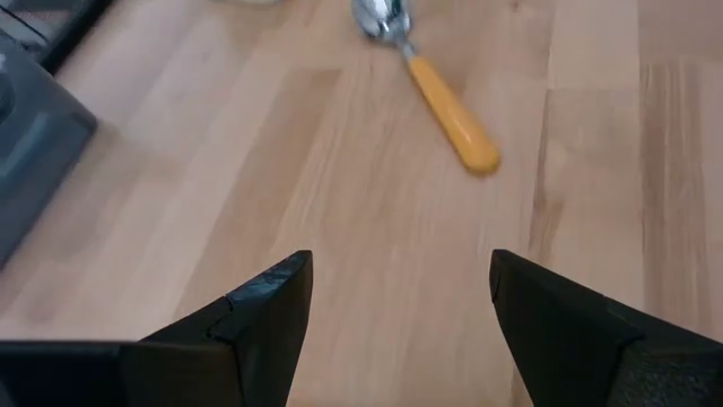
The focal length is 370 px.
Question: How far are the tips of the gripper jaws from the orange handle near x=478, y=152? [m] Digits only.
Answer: 0.115

